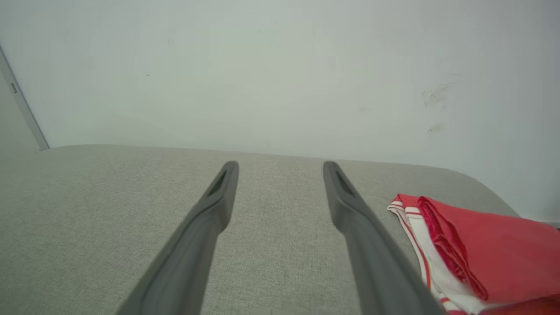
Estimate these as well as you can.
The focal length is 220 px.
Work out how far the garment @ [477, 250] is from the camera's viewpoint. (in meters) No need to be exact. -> About 0.21 meters.
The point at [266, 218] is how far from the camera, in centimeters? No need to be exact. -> About 29 centimeters.
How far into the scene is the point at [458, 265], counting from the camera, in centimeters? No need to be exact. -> About 20 centimeters.
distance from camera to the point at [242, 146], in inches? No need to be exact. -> About 28 inches.
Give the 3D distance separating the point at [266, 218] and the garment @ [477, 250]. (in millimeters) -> About 234 millimeters.
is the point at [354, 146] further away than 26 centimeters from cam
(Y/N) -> Y.
